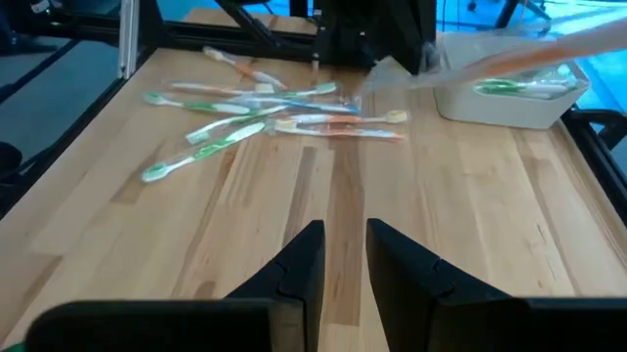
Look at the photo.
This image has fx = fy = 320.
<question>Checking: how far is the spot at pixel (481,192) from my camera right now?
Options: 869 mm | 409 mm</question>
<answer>409 mm</answer>
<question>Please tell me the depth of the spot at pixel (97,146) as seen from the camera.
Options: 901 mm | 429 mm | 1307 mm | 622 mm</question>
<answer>429 mm</answer>
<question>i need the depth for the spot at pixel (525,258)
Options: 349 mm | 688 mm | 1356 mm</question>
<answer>349 mm</answer>
